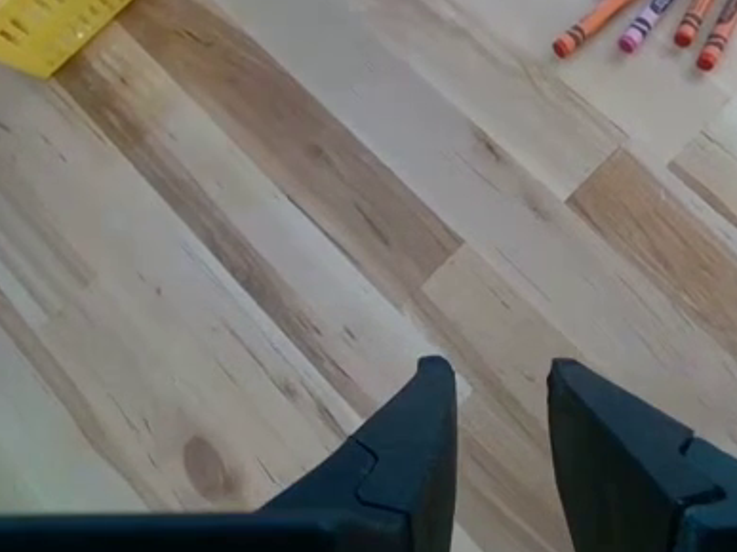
- depth of the spot at (421, 394) (centimetres): 8.7
- farther from lens, the spot at (96, 65) or the spot at (595, 44): spot at (96, 65)
- the spot at (421, 394) to the spot at (347, 374) straight line (centimetres): 19.5
- nearer item, the spot at (518, 461) vs the spot at (391, 179): spot at (518, 461)
- depth at the spot at (347, 374) (centimetres): 28.0
- depth of the spot at (728, 252) (centimetres): 25.1
